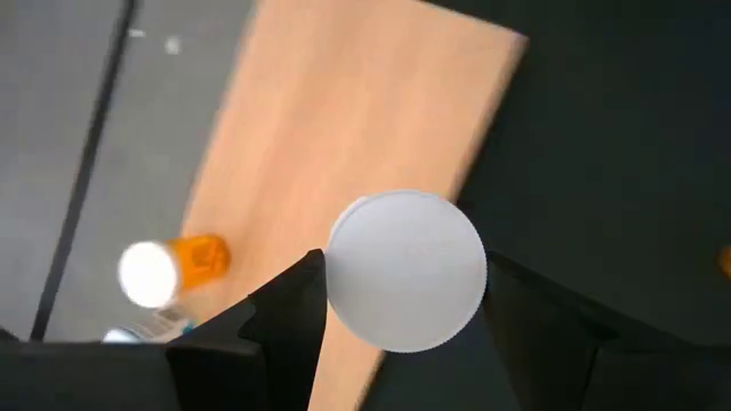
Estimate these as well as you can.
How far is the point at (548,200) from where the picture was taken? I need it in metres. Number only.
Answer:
0.283
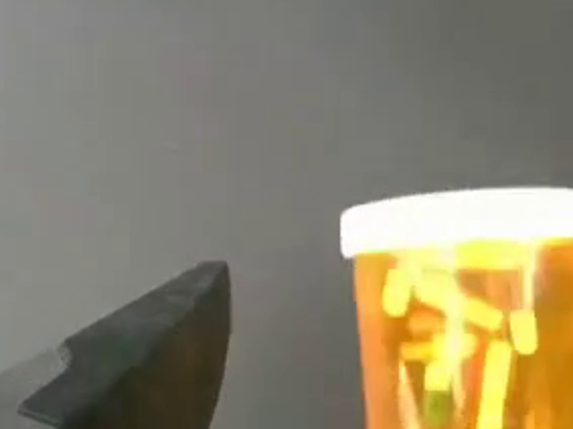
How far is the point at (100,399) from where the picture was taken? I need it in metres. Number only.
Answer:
0.068
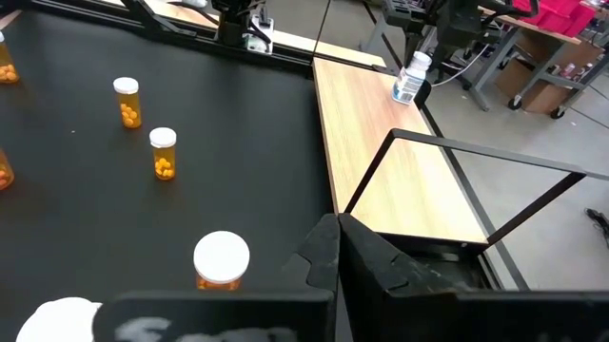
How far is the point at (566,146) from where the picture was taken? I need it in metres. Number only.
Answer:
2.802
